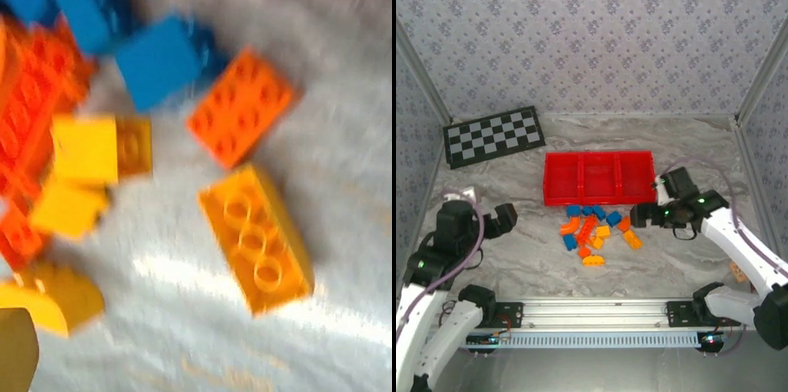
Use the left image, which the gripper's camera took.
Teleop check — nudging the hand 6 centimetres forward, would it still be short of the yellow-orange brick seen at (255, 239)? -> Yes
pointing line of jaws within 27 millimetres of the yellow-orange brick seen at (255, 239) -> No
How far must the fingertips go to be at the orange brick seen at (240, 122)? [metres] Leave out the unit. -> 0.122
